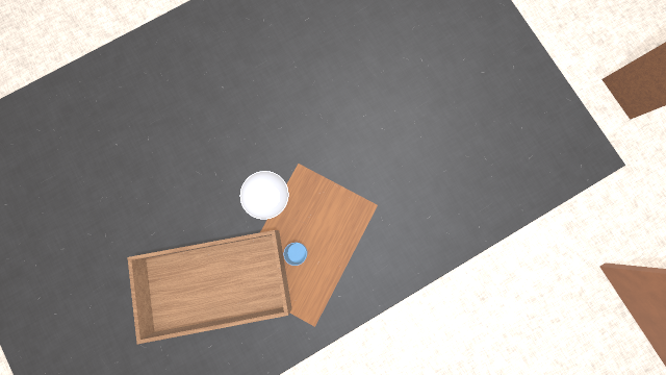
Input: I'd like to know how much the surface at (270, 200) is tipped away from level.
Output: approx. 0 deg
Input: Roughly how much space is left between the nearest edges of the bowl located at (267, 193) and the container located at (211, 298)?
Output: approx. 3 cm
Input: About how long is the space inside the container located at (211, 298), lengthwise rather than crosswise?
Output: approx. 35 cm
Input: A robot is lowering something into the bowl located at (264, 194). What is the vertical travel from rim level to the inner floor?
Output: approx. 5 cm
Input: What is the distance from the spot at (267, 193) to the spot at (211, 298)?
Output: approx. 31 cm
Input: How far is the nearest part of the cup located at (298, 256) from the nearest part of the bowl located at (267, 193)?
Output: approx. 8 cm
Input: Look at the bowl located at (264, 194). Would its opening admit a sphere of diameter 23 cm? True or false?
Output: false
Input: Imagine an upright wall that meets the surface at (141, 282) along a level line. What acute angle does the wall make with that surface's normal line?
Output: approx. 90 deg
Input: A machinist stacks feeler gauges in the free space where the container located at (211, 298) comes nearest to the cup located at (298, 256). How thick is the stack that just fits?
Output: approx. 1 cm
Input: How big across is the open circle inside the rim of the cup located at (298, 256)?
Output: approx. 6 cm
